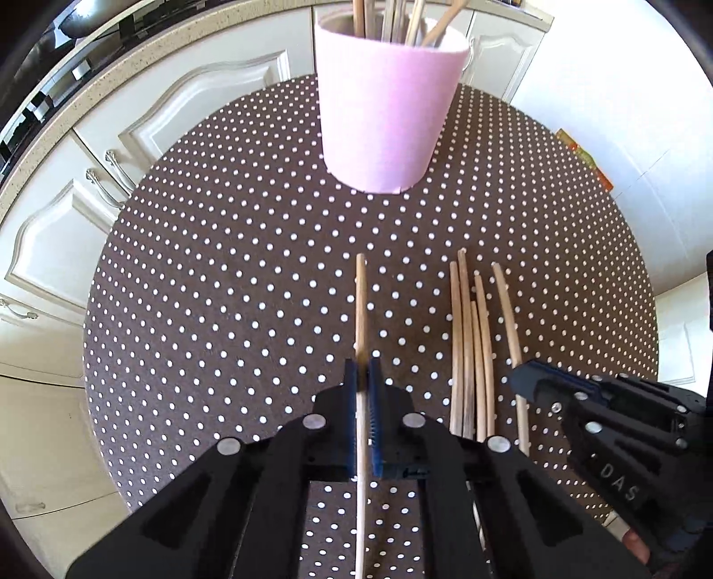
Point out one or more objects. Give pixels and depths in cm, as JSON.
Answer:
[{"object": "single wooden stick", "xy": [361, 307], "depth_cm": 13.0}, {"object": "table", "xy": [222, 267], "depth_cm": 14.5}, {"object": "pink cup", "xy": [387, 102], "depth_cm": 10.3}]

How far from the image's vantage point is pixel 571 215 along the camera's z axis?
17.7 cm

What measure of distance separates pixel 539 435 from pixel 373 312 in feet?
0.42

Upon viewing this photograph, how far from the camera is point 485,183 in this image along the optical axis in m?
0.17

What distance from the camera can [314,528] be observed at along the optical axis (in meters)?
0.11

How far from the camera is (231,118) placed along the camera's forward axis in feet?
0.61

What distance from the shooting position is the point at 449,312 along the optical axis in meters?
0.14

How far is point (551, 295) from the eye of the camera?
0.495 feet

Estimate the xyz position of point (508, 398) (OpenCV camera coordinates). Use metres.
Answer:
(0.085, 0.057, 0.131)

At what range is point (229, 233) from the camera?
0.497ft

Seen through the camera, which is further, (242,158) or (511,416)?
(242,158)

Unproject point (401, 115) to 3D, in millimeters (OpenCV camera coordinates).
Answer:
(21, -88, 110)

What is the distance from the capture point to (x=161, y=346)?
0.13 metres

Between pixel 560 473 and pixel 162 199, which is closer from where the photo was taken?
pixel 560 473

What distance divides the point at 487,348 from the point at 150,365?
7.64 inches

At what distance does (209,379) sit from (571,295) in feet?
0.78

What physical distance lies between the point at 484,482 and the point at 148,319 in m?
0.18

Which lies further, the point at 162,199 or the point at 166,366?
the point at 162,199
